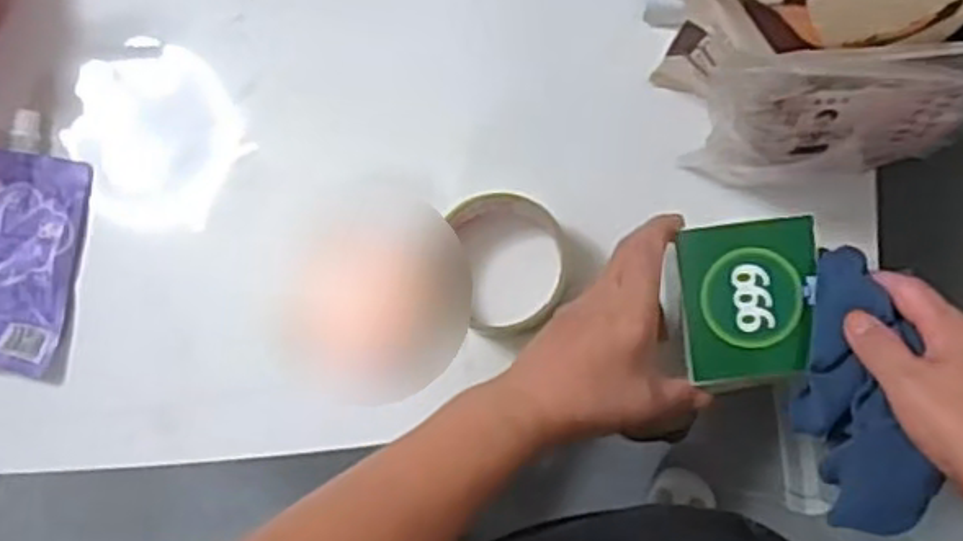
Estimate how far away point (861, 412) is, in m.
0.473
